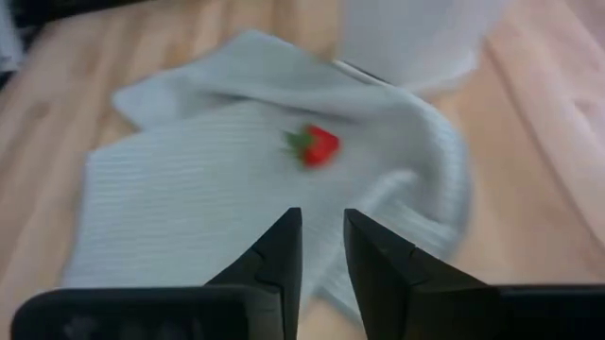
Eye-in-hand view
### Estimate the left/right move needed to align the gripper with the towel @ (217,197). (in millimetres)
79 mm left, more or less.

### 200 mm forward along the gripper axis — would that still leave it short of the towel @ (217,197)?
no

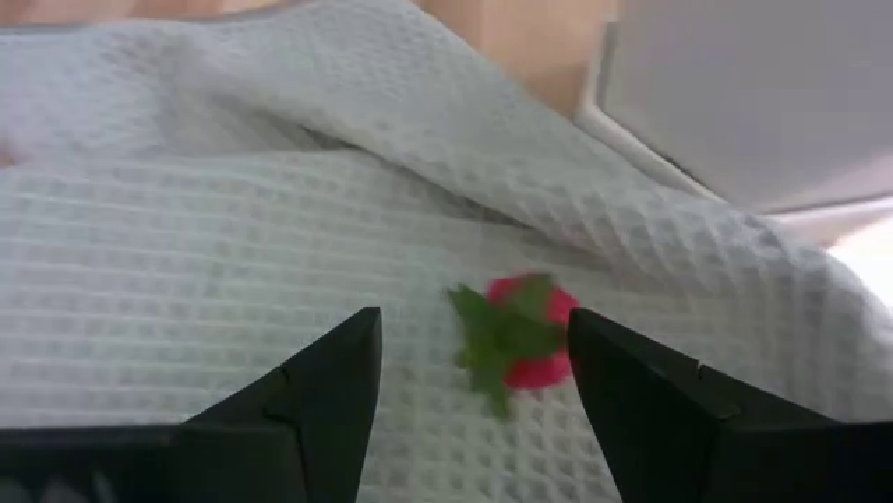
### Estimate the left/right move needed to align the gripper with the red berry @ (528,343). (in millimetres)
13 mm right, more or less.

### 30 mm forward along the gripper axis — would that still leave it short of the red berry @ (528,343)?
no

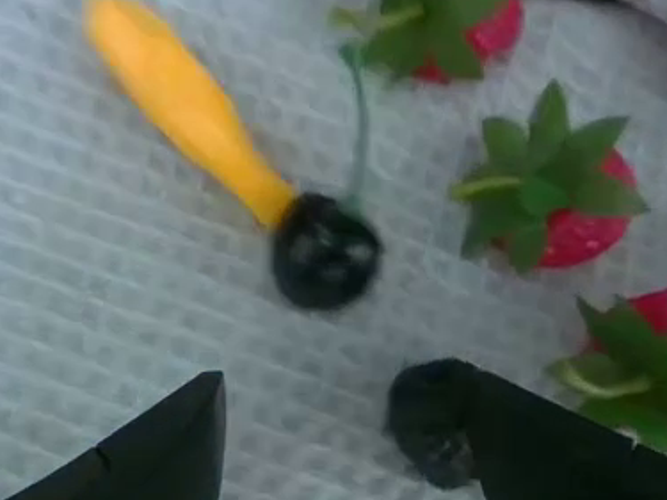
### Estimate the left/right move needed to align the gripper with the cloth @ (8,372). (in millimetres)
73 mm left, more or less.

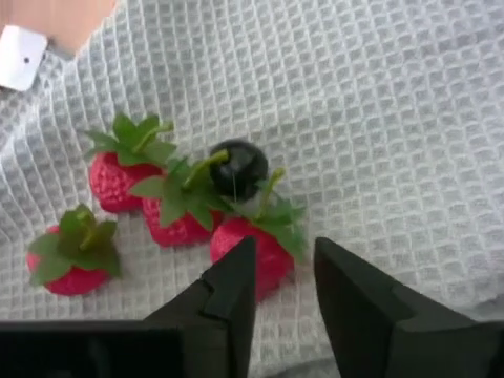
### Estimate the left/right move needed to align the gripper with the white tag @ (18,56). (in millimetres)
149 mm left, more or less.

